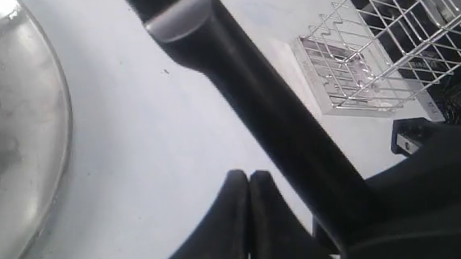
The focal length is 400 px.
- distance left right from fingers to the knife handle near (261, 111) (cm)? Answer in JSON. Use signs: + is right.
- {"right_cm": 0.3}
